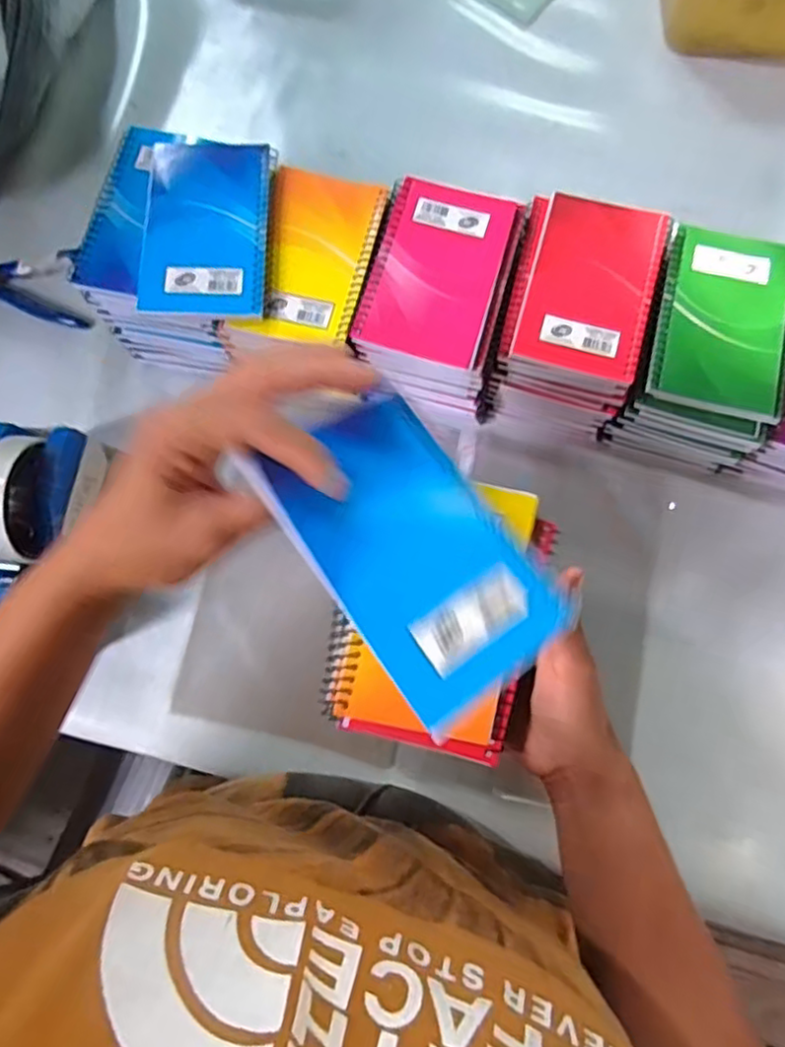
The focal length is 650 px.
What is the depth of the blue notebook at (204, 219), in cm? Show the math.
Edges: (204, 140), (204, 316)
True size: about 12.0 cm
Size in pixels = 316 - 140 = 176 px
Depth = focal length * true size / size in pixels = 650 * 12.0 / 176 = 44.3 cm
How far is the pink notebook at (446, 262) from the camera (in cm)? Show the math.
Edges: (459, 188), (410, 356)
True size: about 11.8 cm
Size in pixels = sqrt((459 - 410)^2 + (356 - 188)^2) = 175 px
Depth = focal length * true size / size in pixels = 650 * 11.8 / 175 = 43.8 cm
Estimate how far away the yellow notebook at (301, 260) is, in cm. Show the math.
Edges: (303, 169), (248, 350)
True size: about 12.9 cm
Size in pixels = sqrt((303 - 248)^2 + (350 - 169)^2) = 189 px
Depth = focal length * true size / size in pixels = 650 * 12.9 / 189 = 44.4 cm
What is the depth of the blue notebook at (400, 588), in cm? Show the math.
Edges: (315, 423), (503, 685)
True size: about 13.0 cm
Size in pixels = sqrt((503 - 315)^2 + (685 - 423)^2) = 322 px
Depth = focal length * true size / size in pixels = 650 * 13.0 / 322 = 26.2 cm
